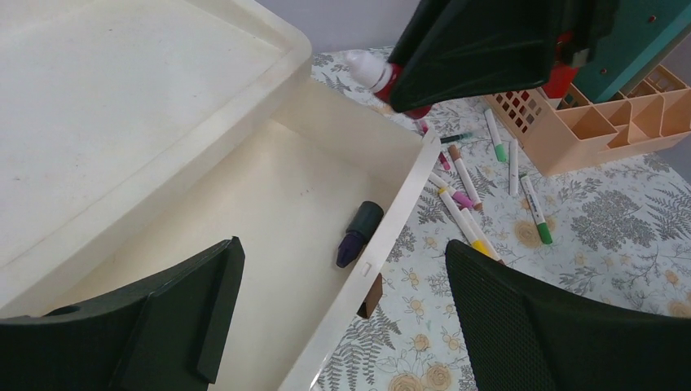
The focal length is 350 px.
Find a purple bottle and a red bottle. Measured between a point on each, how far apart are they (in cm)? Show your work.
Purple bottle: pixel (366, 221), depth ~ 27.5 cm
Red bottle: pixel (375, 72), depth ~ 18.4 cm
Difference across the image ~ 8.4 cm
Depth difference = 27.5 - 18.4 = 9.1 cm
Total distance = sqrt(difference across the image**2 + depth difference**2) = sqrt(8.4**2 + 9.1**2) = 12.4 cm
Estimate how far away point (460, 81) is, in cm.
18.6
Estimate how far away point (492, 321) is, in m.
0.101
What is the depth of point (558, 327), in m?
0.069
